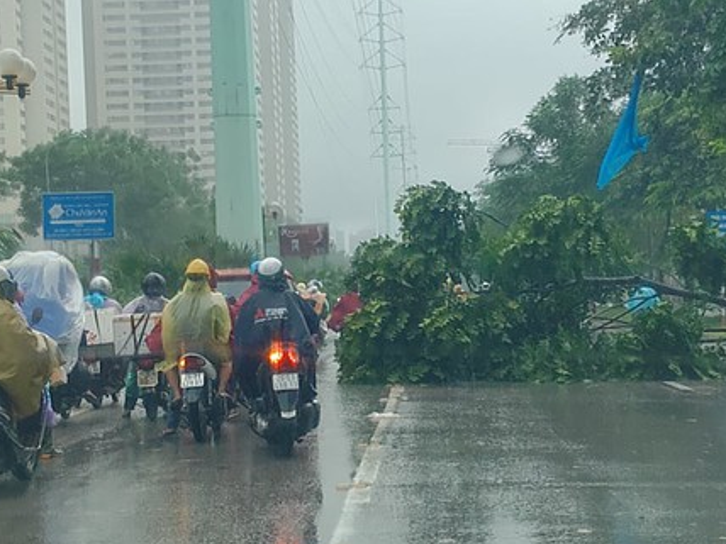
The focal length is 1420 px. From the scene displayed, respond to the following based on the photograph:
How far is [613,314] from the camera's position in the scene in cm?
2174

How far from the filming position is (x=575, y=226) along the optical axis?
810 inches

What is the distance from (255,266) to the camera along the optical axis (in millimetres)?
13092

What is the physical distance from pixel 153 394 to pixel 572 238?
742 cm

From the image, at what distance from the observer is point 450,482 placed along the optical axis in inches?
397

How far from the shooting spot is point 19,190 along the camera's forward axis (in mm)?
74635

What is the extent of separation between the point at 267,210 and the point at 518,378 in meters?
44.4

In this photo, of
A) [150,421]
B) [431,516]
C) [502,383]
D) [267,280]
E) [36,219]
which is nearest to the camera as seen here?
[431,516]

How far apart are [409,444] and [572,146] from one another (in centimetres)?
3461

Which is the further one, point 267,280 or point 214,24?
point 214,24

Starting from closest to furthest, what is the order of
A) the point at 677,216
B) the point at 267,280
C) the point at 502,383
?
the point at 267,280 < the point at 502,383 < the point at 677,216

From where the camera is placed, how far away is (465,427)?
13.9 metres

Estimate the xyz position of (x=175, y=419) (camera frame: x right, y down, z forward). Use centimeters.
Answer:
(-181, 142, 1376)

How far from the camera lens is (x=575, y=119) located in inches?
1839

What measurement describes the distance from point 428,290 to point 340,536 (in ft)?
40.9

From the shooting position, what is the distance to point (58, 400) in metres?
15.8

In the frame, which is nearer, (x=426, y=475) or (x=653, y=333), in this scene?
(x=426, y=475)

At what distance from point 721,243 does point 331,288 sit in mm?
32539

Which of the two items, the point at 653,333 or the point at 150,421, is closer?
the point at 150,421

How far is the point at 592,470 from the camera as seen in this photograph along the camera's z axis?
10538 mm

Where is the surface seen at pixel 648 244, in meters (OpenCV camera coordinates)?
(9.10, -0.86, 44.86)

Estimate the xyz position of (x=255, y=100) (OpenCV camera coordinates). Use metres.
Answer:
(-3.67, -5.84, 48.39)

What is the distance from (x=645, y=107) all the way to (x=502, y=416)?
23730mm
